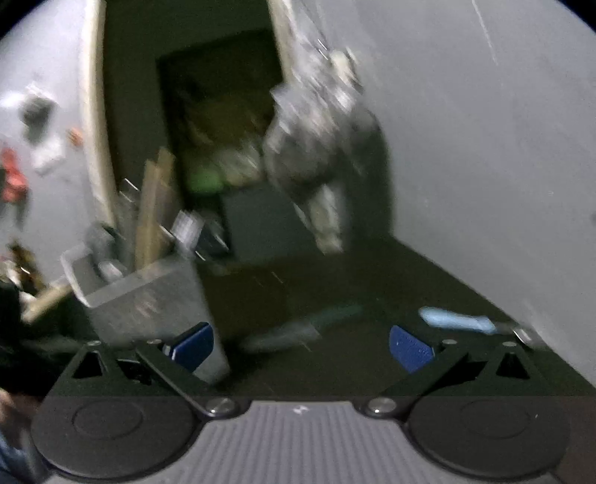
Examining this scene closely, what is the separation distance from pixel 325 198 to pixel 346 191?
0.080 meters

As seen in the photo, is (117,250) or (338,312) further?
(338,312)

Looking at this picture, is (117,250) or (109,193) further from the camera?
(109,193)

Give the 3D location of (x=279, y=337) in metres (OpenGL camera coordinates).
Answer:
(-0.030, -0.098, -0.350)

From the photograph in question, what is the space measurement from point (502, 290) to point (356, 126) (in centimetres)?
40.9

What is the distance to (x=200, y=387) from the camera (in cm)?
6.4

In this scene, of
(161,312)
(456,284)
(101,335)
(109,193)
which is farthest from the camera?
(109,193)

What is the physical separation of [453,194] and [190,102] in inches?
87.00

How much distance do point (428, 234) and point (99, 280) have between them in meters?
0.502

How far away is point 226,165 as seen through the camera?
2033mm

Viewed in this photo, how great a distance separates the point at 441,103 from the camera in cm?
31.0

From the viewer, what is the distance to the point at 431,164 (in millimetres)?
396

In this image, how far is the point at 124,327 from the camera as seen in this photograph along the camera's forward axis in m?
0.203

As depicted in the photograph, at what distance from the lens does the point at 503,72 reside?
0.179 meters

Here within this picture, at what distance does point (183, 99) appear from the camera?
1820 millimetres

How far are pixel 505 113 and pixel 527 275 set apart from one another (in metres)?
0.179

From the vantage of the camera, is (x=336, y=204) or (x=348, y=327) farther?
(x=336, y=204)

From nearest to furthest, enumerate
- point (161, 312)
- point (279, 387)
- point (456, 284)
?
1. point (161, 312)
2. point (279, 387)
3. point (456, 284)

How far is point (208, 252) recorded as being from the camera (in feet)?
5.910

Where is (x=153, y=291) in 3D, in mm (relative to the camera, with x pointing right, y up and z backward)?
(-135, -27, -223)

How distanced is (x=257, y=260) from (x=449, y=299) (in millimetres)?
1061

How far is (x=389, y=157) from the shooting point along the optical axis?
550 mm

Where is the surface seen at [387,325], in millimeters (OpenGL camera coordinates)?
(103, -80, -325)
